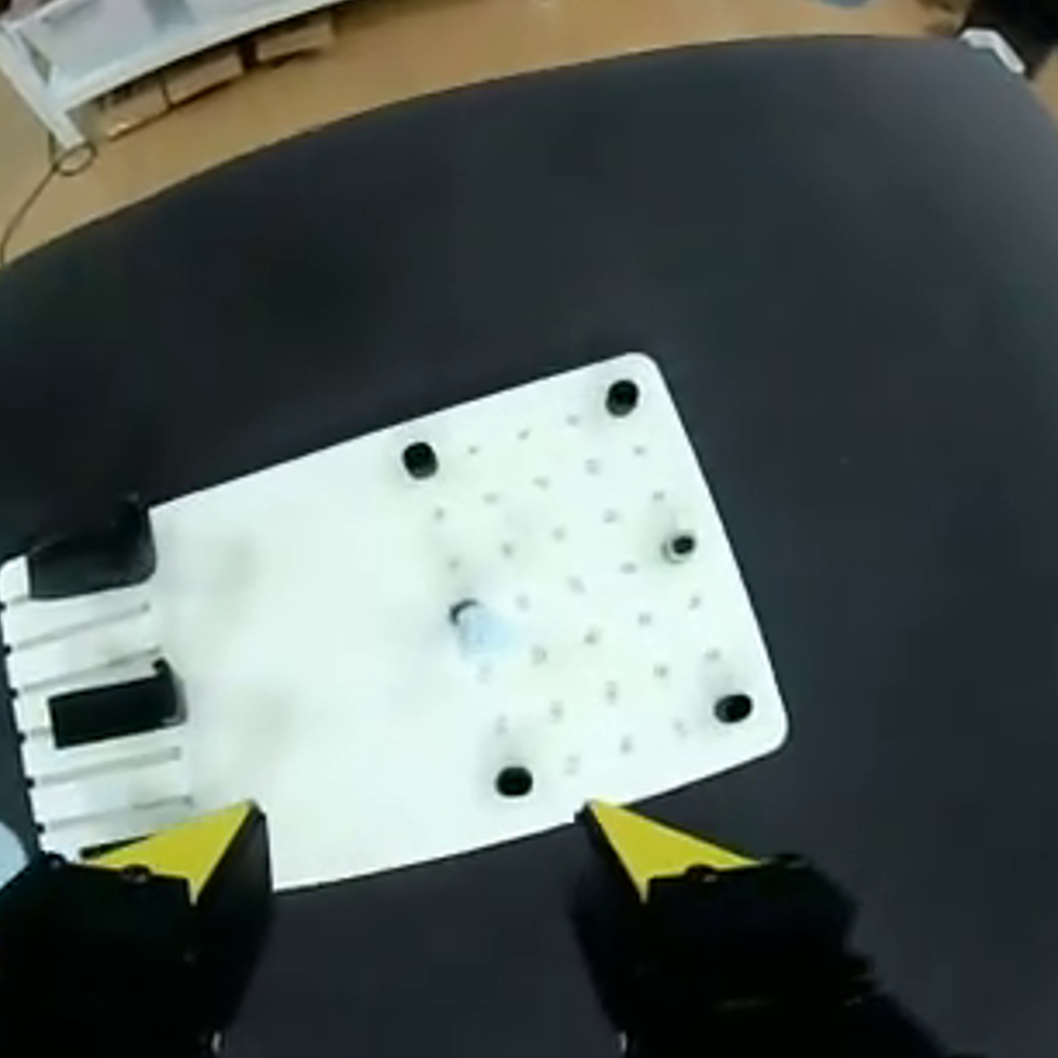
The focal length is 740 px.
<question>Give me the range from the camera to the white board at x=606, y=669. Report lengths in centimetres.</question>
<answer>The depth is 25 cm.</answer>
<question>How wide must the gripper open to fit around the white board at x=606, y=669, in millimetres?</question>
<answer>156 mm</answer>
